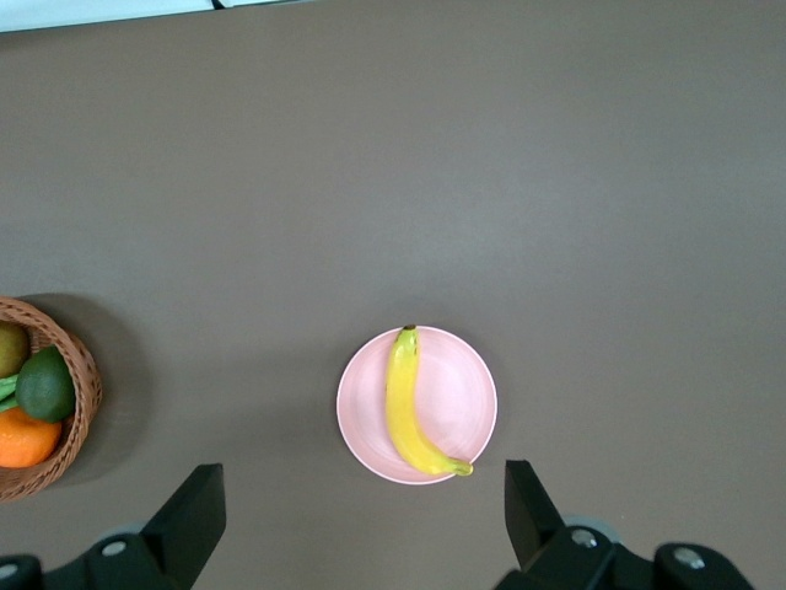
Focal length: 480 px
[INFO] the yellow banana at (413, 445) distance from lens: 58 centimeters
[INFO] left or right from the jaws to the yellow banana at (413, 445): right
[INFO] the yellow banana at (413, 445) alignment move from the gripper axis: right: 4 centimeters / down: 17 centimeters
